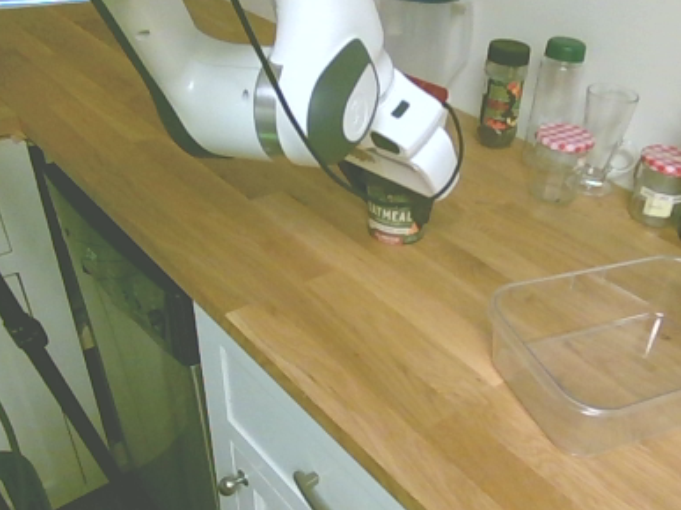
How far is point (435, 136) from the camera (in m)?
0.681
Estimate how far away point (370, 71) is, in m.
0.579
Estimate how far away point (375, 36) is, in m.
0.599
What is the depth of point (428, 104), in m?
0.665
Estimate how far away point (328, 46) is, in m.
0.548
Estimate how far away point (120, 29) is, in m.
0.497
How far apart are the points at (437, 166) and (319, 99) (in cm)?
17.9
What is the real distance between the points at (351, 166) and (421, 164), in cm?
15.7
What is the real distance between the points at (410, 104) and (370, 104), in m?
0.084
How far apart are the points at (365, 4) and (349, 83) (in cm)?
7.8
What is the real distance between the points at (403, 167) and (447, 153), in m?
0.050
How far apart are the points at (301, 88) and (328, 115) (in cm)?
2.8
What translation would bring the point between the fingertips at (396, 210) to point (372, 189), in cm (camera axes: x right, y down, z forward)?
-3.1, -2.8, 0.7
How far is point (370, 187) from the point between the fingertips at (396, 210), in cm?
4.4
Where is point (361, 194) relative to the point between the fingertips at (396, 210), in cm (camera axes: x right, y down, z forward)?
-4.3, -1.9, -0.5
